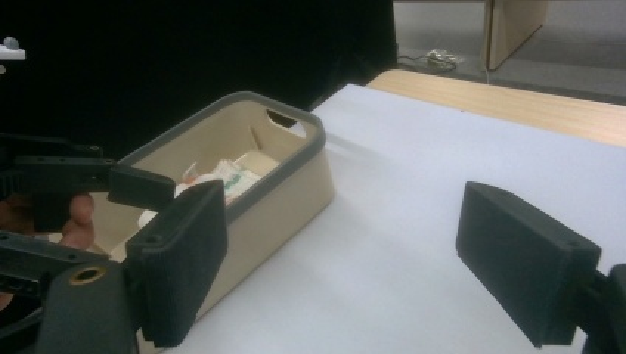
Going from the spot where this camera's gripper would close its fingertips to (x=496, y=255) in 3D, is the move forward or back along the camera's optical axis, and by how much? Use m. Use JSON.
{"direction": "back", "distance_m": 0.032}

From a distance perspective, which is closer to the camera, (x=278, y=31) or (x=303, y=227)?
(x=303, y=227)

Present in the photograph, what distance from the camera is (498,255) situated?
0.264 ft

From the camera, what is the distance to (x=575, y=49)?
1553mm

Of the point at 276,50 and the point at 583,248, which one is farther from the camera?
the point at 276,50

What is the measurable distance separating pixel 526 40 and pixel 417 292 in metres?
2.001

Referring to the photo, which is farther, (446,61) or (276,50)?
(446,61)

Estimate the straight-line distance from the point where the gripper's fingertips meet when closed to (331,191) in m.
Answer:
0.231

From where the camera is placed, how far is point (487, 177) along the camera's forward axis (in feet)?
1.043

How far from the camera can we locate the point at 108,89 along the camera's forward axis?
0.902m

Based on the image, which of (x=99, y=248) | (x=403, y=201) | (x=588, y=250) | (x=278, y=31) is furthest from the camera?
(x=278, y=31)

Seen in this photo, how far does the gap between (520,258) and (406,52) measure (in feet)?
7.133

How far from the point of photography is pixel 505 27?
1521mm

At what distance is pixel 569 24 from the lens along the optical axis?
1719mm

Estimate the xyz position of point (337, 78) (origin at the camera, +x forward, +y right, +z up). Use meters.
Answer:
(1.477, 0.114, 0.451)

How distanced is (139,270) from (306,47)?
4.410 ft

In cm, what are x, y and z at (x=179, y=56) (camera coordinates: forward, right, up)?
(99.0, -41.2, 37.3)

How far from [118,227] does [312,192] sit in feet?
0.819

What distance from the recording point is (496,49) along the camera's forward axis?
1.550 m

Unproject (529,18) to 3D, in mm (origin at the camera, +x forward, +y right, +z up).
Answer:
(1645, 1120, 820)

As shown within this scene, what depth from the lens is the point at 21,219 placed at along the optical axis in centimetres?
20.5

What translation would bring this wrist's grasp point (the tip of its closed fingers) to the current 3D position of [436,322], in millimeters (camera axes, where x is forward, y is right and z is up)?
(123, 82, -101)

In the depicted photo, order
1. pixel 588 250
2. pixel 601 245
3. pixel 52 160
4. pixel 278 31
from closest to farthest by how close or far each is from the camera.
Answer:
pixel 588 250, pixel 52 160, pixel 601 245, pixel 278 31

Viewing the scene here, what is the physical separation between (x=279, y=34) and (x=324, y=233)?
1.041 metres

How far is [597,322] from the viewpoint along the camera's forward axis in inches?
2.39

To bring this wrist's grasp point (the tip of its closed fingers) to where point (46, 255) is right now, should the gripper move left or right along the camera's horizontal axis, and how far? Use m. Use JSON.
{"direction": "left", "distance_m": 0.113}

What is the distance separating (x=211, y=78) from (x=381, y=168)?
89.4cm
